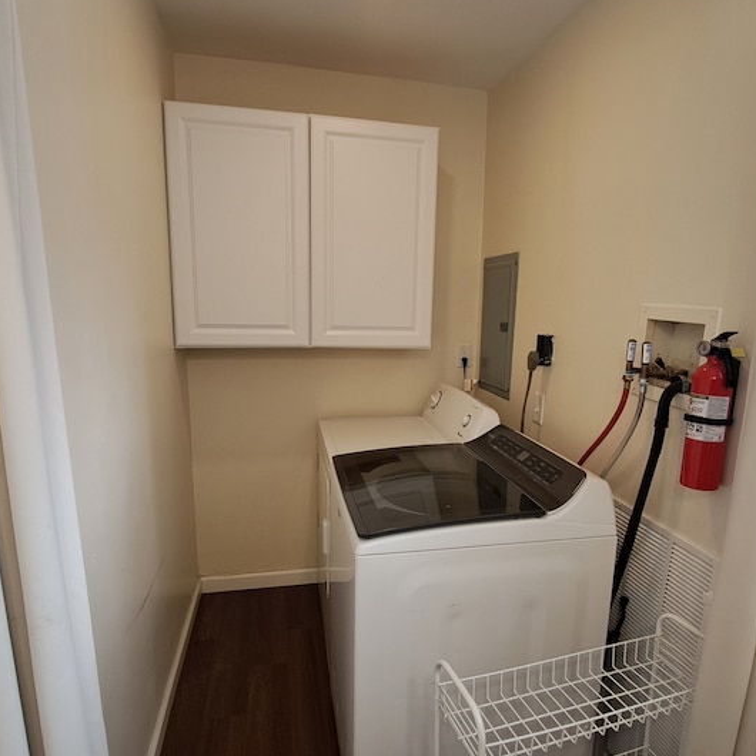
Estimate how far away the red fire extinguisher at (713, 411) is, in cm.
114.0
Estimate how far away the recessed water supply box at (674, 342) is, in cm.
135.1
